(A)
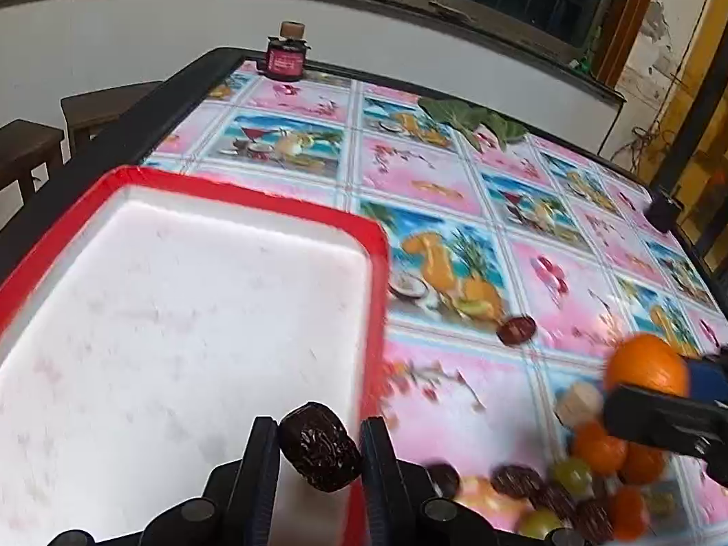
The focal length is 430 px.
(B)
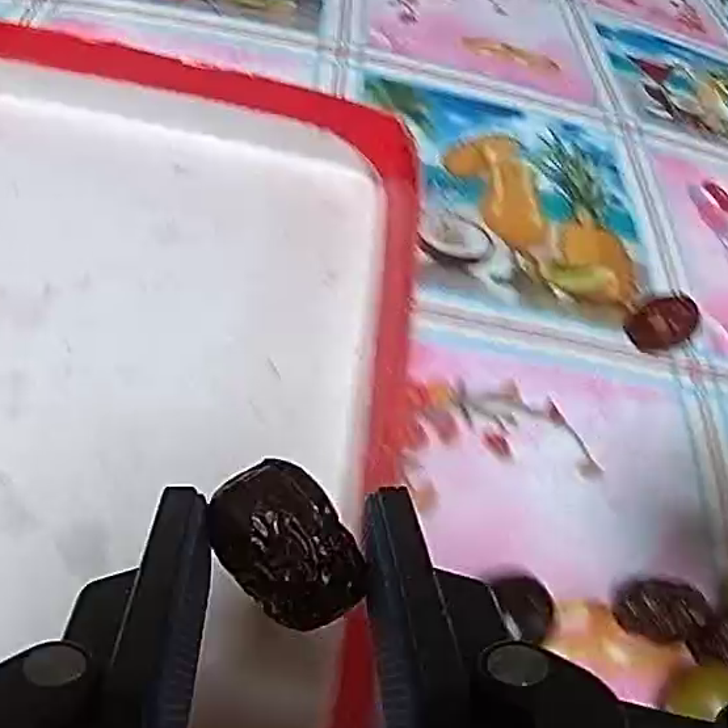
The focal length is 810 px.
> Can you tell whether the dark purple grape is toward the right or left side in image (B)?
right
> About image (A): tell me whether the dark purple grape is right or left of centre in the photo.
right
